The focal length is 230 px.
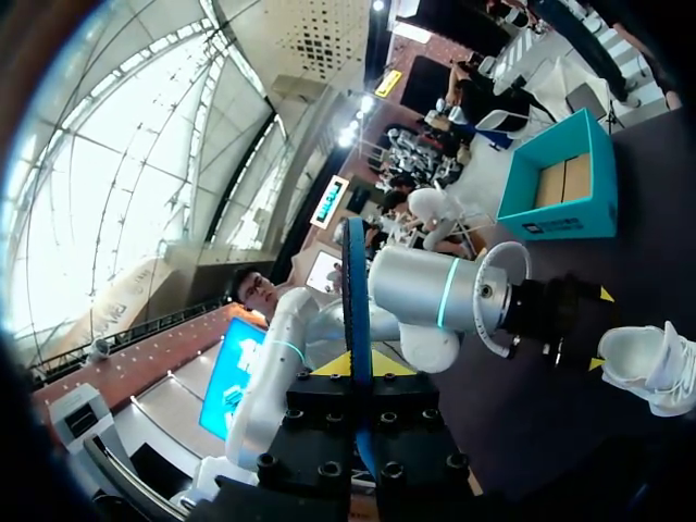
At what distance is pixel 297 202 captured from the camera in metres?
7.060

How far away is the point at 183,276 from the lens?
3956mm

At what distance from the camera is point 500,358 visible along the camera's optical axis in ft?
1.708

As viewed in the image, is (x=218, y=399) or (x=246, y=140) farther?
(x=246, y=140)

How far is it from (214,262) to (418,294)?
6.117m

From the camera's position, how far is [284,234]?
7192mm

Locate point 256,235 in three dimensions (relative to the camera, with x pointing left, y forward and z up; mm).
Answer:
(3233, 6289, 966)

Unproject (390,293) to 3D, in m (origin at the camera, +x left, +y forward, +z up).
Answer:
(-0.035, 0.299, -0.033)

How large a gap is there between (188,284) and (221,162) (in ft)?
9.658

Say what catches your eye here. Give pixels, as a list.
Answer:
- insole [356, 315]

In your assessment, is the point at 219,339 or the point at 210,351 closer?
the point at 210,351

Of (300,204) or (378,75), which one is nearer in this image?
(378,75)

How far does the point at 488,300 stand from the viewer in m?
0.239

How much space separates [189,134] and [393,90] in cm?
513.4

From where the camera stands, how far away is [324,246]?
748.6cm

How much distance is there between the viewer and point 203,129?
10.416 ft

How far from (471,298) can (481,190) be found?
3.253 metres

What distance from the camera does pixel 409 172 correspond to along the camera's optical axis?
476.4 cm
